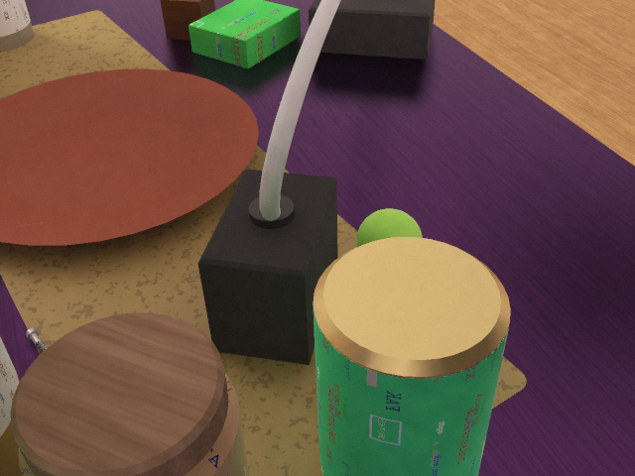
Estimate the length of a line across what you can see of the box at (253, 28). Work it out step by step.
Real size ~ 9.9 cm
Edge pixels: (202, 55), (293, 8)
Size in pixels = sqrt((293 - 202)**2 + (55 - 8)**2) = 102 px
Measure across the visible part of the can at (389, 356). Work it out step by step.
Real size ~ 6.9 cm
Edge pixels: (316, 356), (502, 356)
Size in pixels = 502 - 316 = 186 px
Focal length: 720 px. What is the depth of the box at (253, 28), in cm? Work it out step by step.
Distance from the camera = focal length * real size / size in pixels = 720 * 9.9 / 102 = 69.9 cm
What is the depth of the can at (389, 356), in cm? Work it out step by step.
Distance from the camera = focal length * real size / size in pixels = 720 * 6.9 / 186 = 26.7 cm
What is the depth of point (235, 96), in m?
0.583
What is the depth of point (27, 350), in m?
0.400
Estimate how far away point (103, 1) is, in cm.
79.7
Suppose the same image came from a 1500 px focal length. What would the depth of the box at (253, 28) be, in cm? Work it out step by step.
Distance from the camera = focal length * real size / size in pixels = 1500 * 9.9 / 102 = 145.6 cm
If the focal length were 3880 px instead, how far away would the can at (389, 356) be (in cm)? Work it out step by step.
Distance from the camera = focal length * real size / size in pixels = 3880 * 6.9 / 186 = 143.9 cm
